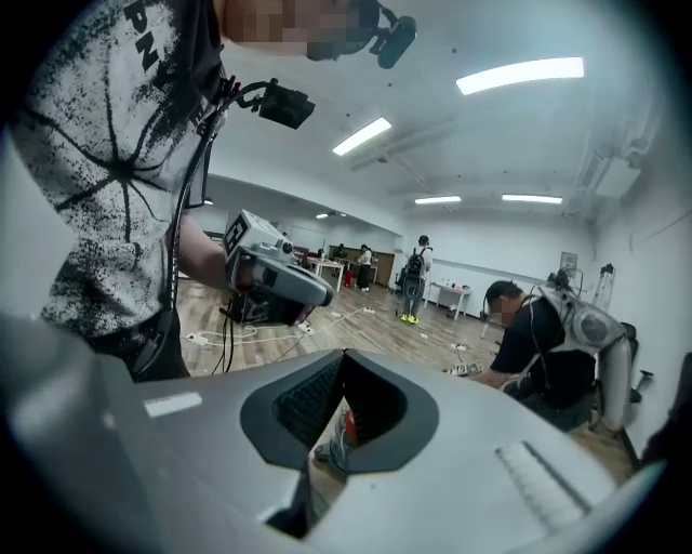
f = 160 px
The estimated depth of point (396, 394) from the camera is 62 millimeters.
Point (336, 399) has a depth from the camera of 96 millimeters.
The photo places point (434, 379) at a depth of 65 millimeters.
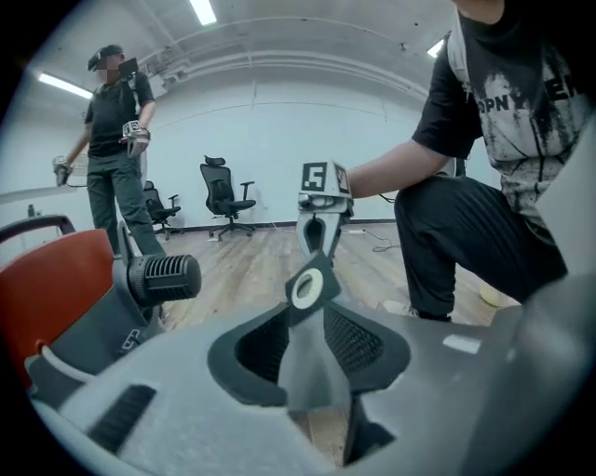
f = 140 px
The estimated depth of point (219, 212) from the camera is 1874 millimeters.
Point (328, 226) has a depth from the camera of 265 millimeters.
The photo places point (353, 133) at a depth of 2187 millimeters.
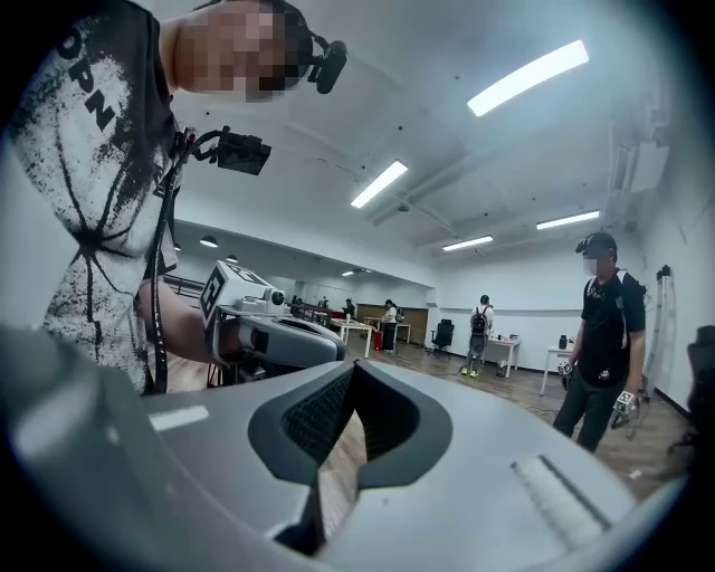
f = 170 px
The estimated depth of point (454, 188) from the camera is 2886 millimeters.
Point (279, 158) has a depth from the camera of 2698 millimeters.
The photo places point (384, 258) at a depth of 4709 millimeters.
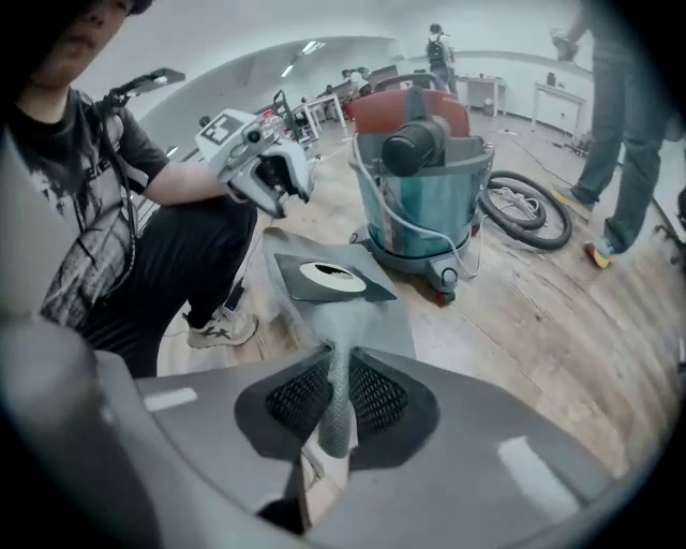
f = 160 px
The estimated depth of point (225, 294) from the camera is 432 millimeters.
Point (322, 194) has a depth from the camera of 1002 millimeters.
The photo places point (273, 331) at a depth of 510 millimeters.
